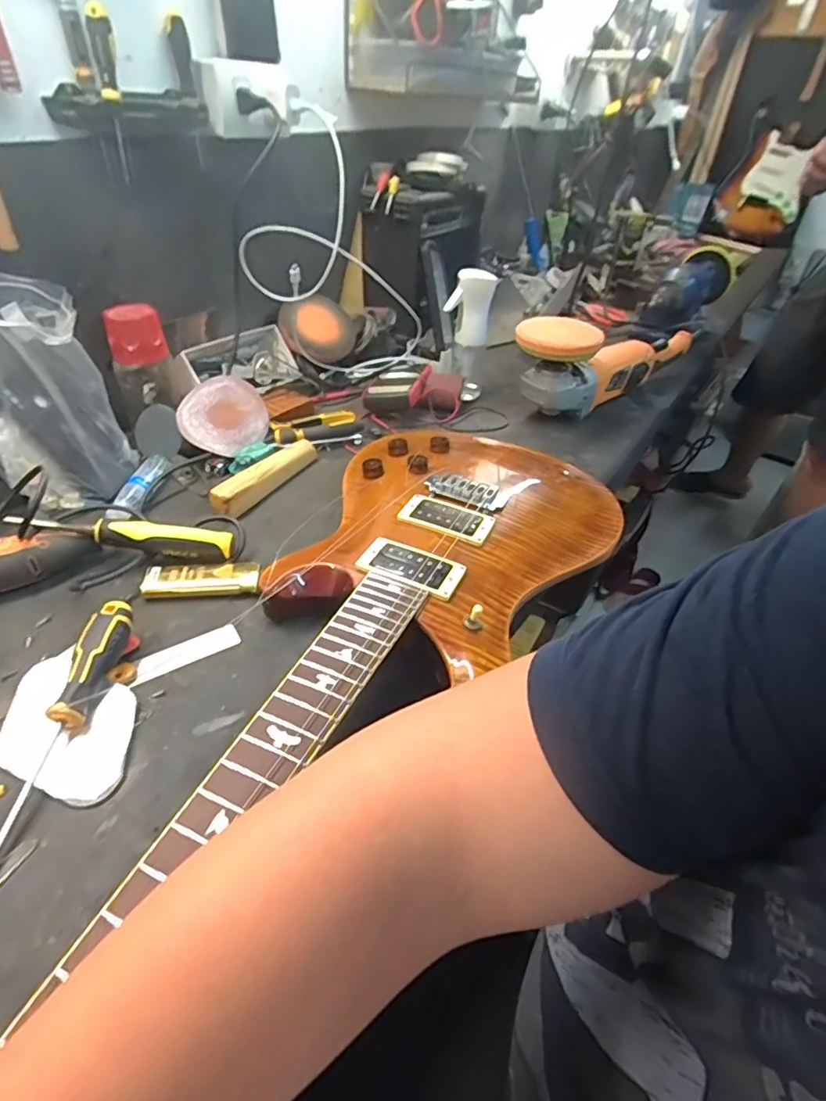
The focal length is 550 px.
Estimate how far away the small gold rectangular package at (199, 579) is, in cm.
54.8
